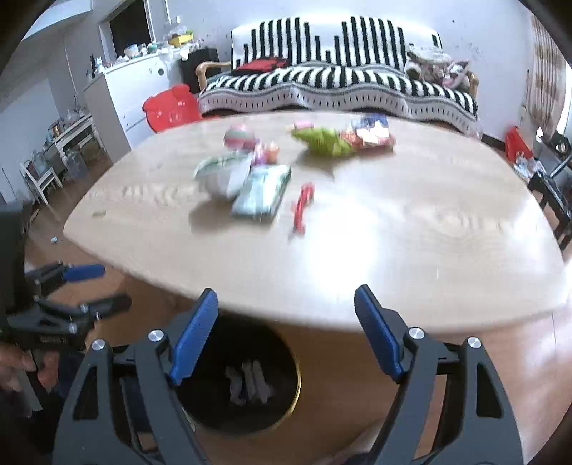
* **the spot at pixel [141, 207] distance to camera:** 33 cm
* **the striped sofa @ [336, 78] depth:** 89 cm
